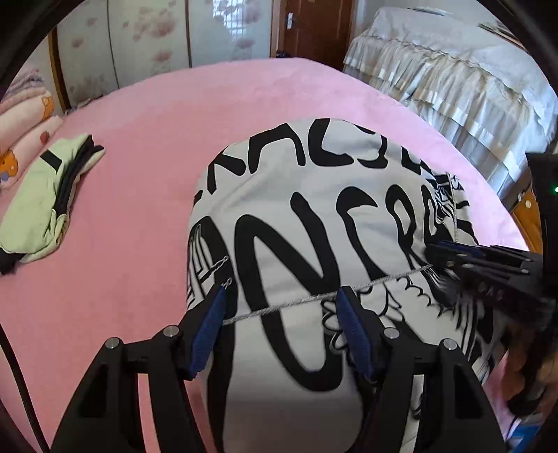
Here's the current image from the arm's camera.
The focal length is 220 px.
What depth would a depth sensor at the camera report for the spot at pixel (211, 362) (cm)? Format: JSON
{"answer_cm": 9.3}
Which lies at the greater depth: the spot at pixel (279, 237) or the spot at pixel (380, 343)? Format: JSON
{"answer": "spot at pixel (279, 237)"}
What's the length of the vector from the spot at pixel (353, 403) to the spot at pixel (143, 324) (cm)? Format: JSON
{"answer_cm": 16.0}
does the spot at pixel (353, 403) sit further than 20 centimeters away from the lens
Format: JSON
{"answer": false}
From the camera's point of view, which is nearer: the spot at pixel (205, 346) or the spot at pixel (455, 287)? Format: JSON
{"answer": "spot at pixel (205, 346)"}
